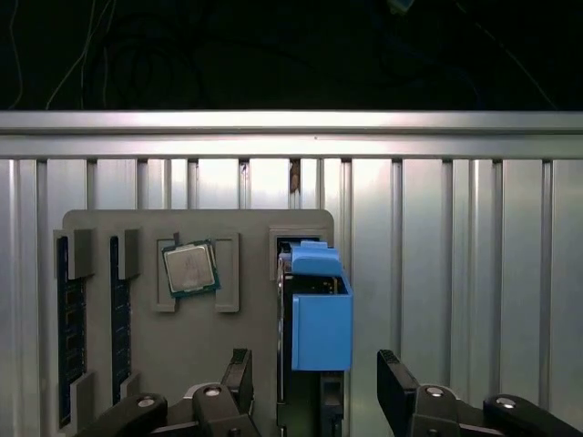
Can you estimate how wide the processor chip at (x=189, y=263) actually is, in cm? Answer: 3.6 centimetres
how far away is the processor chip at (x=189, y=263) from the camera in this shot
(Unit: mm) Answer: 261 millimetres
